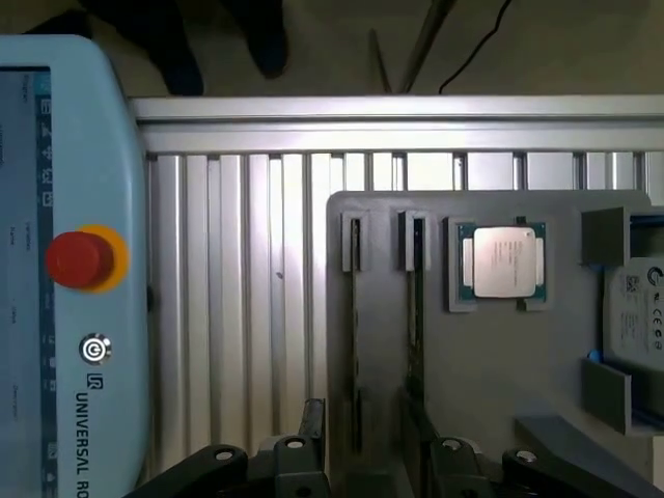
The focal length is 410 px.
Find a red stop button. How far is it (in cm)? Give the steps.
Location: (79, 256)
Edge pixels: (79, 231), (79, 287)
Size in the image = 287 − 231 = 56 px
Real size ≈ 2.8 cm
Distance = focal length × real size / size in the image = 410 × 2.8 / 56 = 20.5 cm
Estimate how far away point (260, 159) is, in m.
0.265
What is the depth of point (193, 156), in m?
0.264
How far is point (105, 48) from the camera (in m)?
1.110
